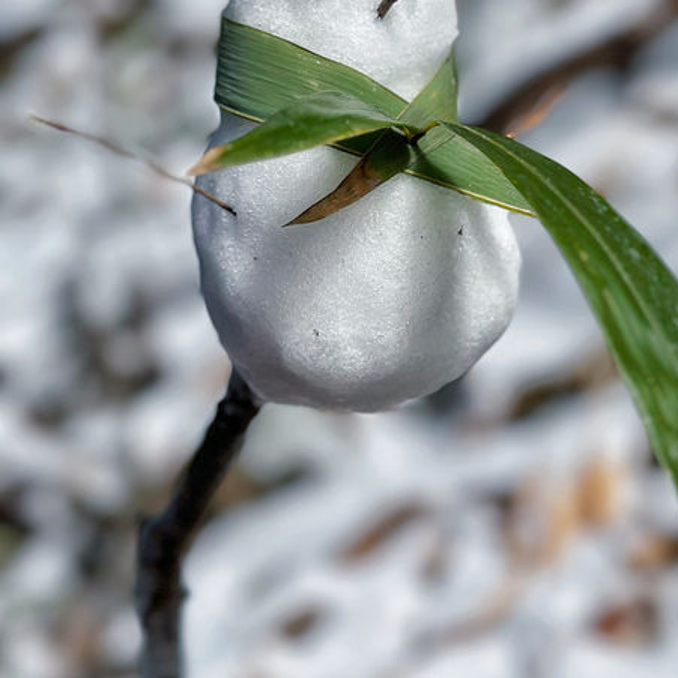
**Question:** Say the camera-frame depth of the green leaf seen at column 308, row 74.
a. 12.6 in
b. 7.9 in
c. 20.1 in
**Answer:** a

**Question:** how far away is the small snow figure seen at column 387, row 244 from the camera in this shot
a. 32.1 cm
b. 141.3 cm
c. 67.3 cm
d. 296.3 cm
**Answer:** a

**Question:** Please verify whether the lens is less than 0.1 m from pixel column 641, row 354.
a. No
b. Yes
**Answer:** a

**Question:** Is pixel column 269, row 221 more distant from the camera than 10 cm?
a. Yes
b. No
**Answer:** a

